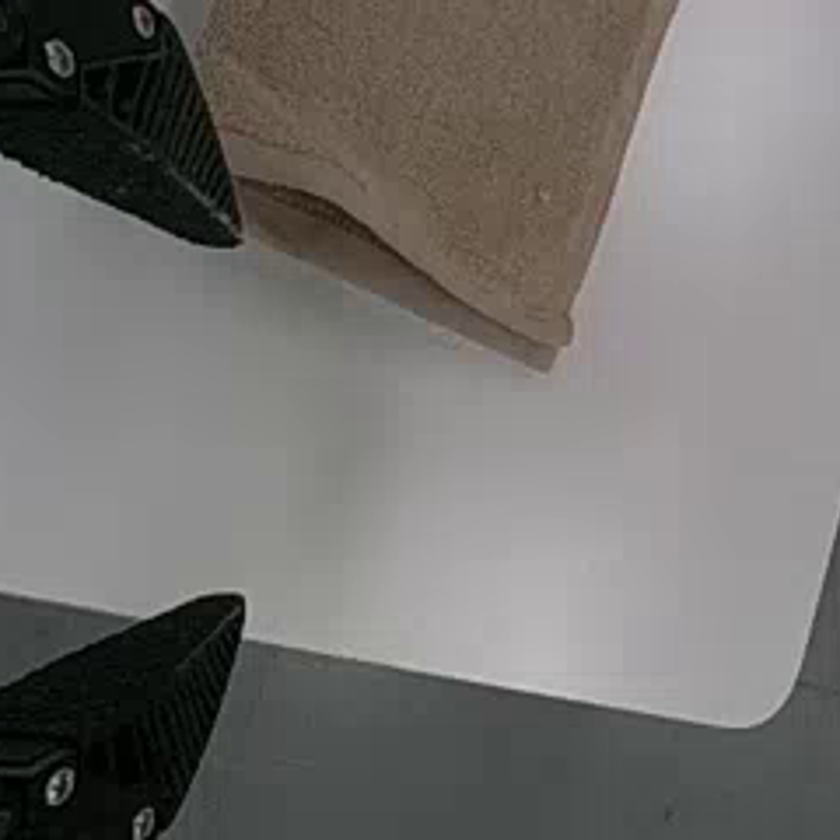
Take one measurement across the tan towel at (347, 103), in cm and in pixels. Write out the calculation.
True size ≈ 16.4 cm
Edge pixels: (201, 58), (615, 187)
Apparent size = √((615 − 201)² + (187 − 58)²) = 434 px
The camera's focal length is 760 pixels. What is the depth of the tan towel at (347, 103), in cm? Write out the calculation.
Distance = focal length × true size / apparent size = 760 × 16.4 / 434 = 28.7 cm
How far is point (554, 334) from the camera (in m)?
0.307
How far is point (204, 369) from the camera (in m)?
0.260
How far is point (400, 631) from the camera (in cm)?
30.2
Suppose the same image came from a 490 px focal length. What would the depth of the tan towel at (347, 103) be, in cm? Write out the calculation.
Distance = focal length × true size / apparent size = 490 × 16.4 / 434 = 18.5 cm
